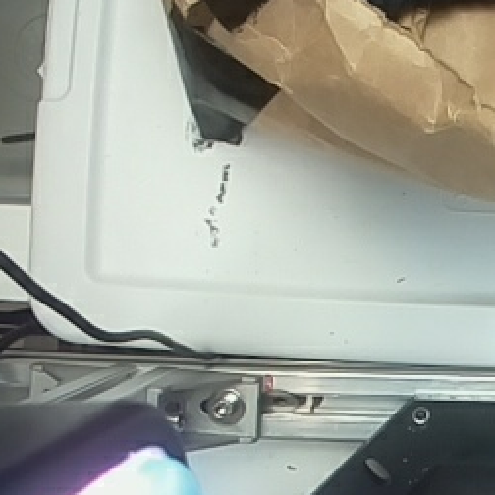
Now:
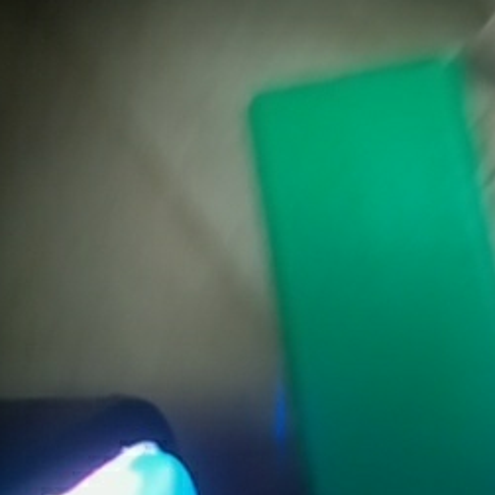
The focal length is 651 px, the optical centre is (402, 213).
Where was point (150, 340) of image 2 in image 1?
out of view
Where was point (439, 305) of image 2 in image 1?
out of view
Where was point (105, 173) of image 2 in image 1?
out of view
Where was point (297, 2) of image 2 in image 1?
out of view
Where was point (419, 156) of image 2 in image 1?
out of view
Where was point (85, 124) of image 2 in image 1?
out of view
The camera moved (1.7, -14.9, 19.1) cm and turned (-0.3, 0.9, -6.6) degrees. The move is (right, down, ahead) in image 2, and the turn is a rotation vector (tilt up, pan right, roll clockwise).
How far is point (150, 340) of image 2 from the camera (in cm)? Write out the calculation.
In image 1: out of view, so can't triangulate
Estimated depth ≈ 9.8 cm
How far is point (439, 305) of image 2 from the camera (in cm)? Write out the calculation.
In image 1: out of view, so can't triangulate
Estimated depth ≈ 8.0 cm
